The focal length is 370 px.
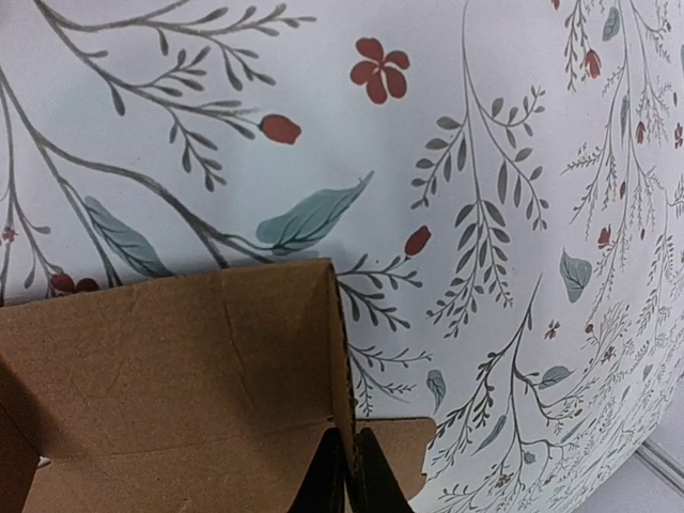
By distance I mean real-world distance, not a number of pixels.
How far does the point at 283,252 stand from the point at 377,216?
2.6 cm

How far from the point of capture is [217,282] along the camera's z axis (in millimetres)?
84

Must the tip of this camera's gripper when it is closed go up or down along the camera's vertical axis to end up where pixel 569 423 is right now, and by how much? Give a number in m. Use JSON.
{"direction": "down", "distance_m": 0.063}

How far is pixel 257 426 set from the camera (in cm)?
10.1

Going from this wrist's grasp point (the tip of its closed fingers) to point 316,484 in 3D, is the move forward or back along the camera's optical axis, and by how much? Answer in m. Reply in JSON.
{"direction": "back", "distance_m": 0.023}

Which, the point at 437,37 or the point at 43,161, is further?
the point at 437,37

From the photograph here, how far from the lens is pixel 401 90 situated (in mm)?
86

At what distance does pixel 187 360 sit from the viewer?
0.284 ft

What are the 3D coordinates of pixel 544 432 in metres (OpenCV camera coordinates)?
(0.126, 0.111, 0.187)

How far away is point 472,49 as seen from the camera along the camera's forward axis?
0.288 feet

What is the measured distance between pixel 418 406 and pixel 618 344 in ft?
0.526

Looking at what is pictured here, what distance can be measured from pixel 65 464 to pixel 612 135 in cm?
24.3

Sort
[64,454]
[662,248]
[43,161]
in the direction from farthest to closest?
[662,248] → [64,454] → [43,161]

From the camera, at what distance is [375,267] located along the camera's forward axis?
10.1 cm

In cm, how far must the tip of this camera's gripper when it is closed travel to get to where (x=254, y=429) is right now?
3.0

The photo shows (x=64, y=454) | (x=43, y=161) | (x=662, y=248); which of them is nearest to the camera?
(x=43, y=161)

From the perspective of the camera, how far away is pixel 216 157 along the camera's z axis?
0.253 feet

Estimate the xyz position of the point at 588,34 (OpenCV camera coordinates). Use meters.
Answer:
(0.093, -0.084, 0.099)

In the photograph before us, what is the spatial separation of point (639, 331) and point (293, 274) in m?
0.252

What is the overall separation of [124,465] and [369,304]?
9.7 centimetres

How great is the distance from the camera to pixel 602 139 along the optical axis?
0.388ft

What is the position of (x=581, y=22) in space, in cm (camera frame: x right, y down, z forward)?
(8.9, -8.6, 9.7)

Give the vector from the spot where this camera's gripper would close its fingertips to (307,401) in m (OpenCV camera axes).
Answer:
(-0.012, -0.009, 0.010)

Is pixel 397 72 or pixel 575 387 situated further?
pixel 575 387

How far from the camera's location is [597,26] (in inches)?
3.92

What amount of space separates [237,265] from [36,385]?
0.071 meters
